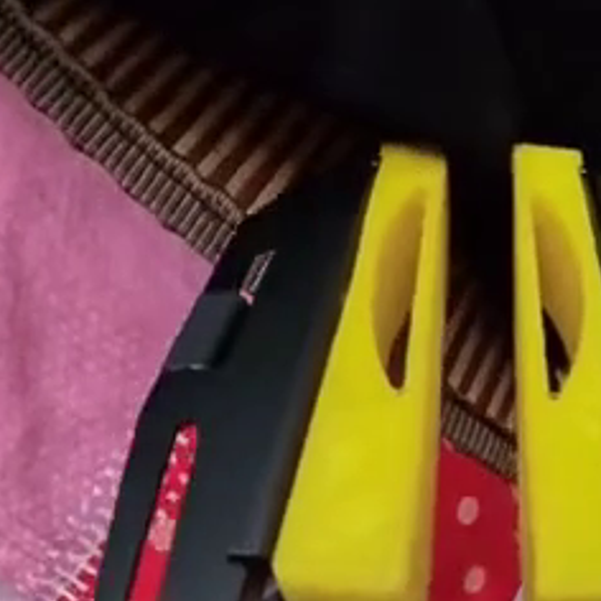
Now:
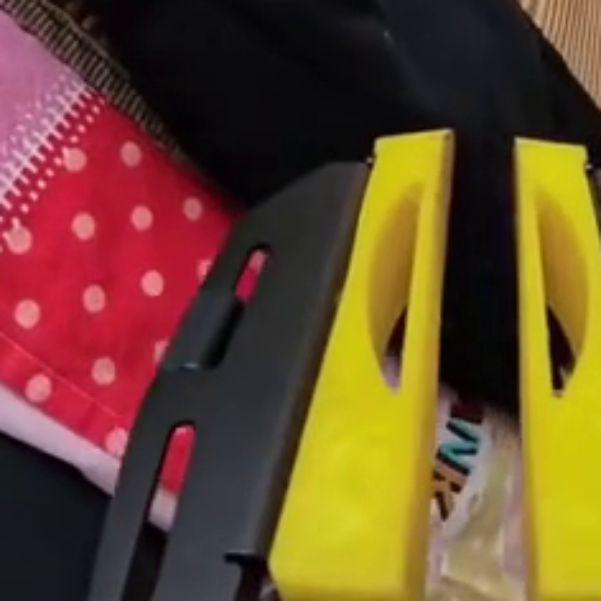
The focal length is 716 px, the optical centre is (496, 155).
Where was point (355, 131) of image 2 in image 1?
out of view
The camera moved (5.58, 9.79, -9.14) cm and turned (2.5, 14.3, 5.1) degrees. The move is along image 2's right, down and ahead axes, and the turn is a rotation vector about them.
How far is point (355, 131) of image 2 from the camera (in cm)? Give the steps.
Match in image 1: out of view, so can't triangulate
Depth by eye ~ 31.5 cm
